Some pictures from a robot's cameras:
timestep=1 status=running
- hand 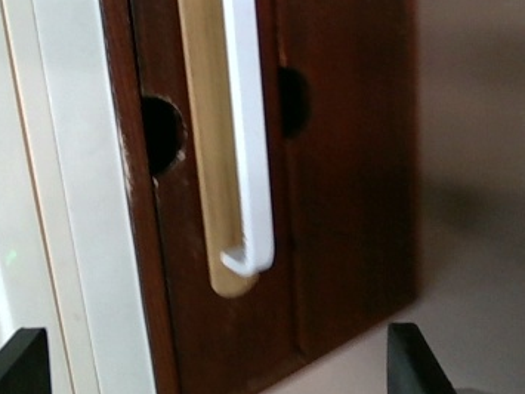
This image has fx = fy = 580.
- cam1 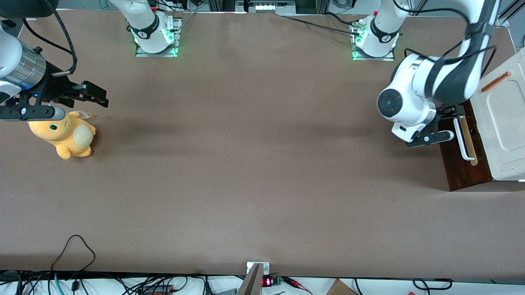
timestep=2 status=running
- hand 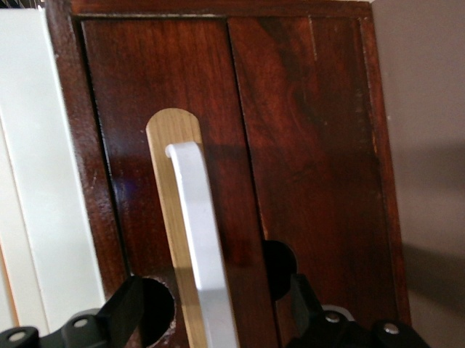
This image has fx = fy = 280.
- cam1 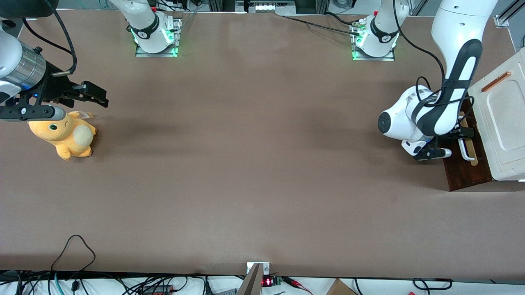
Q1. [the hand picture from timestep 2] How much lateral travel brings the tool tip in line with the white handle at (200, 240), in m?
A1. Left: 0.004 m

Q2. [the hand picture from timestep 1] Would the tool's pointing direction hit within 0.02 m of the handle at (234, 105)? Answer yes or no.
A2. No

